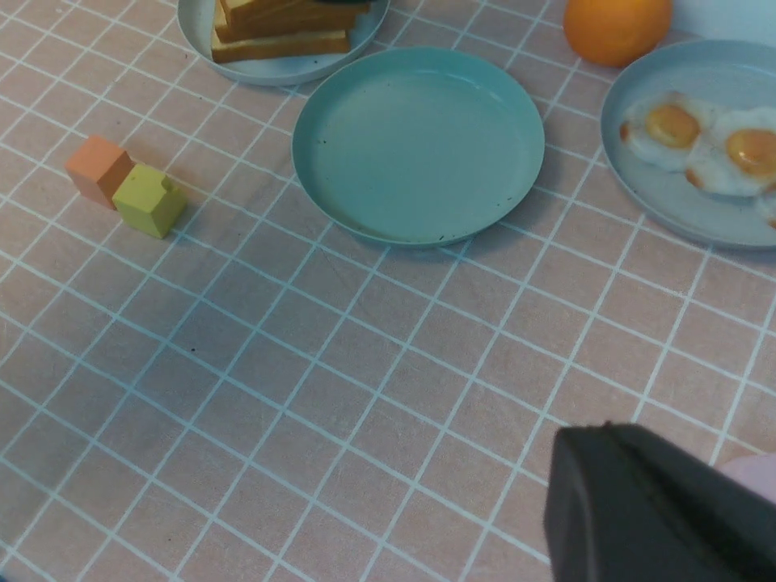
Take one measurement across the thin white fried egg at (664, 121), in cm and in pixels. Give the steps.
Real size: about 5.4 cm
Edges: (637, 102), (695, 142)
Size in pixels = sqrt((695 - 637)^2 + (142 - 102)^2) = 70 px
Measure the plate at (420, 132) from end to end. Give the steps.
Real size: about 19.0 cm
Edges: (292, 147), (543, 147)
Size in pixels = 543 - 292 = 251 px
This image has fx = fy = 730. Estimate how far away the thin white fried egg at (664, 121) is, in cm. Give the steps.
Depth = focal length * real size / size in pixels = 730 * 5.4 / 70 = 56.3 cm
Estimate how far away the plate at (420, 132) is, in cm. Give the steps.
Depth = focal length * real size / size in pixels = 730 * 19.0 / 251 = 55.3 cm
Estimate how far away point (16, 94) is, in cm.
65.0
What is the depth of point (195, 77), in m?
0.64
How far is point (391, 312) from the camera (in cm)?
51.0
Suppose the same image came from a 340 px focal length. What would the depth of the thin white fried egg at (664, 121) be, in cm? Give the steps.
Depth = focal length * real size / size in pixels = 340 * 5.4 / 70 = 26.2 cm
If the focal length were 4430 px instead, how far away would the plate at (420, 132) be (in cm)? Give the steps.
Depth = focal length * real size / size in pixels = 4430 * 19.0 / 251 = 335.3 cm
